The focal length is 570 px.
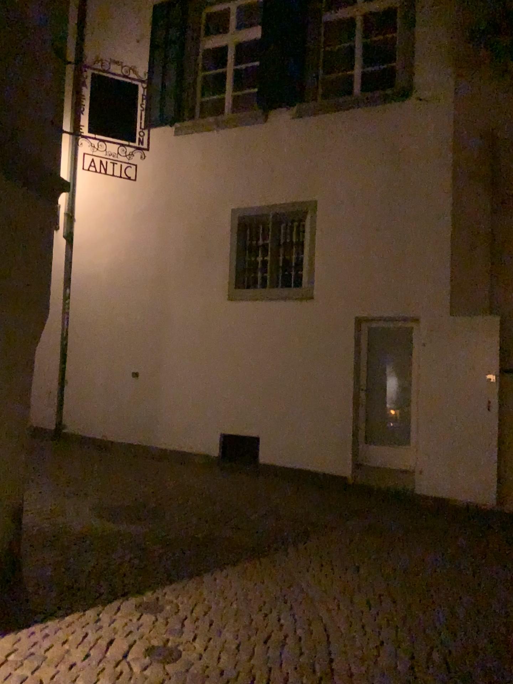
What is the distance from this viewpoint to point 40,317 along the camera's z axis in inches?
168

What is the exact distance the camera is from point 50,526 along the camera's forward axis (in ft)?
15.7

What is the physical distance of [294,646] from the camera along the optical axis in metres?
3.35

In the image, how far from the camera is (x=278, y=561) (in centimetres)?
472

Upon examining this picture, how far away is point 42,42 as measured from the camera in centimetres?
425

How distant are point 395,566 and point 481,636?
1161mm

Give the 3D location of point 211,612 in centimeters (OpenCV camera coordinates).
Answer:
(-29, 182, 374)

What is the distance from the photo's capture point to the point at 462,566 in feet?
15.6

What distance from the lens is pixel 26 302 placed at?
4.11 metres

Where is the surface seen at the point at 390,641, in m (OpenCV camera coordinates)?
(0.82, 1.87, 3.48)

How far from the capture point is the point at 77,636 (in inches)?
130

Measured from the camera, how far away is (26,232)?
4062mm

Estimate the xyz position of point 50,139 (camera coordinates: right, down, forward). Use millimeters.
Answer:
(-1562, -1492, 4348)

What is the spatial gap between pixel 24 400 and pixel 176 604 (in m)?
1.79
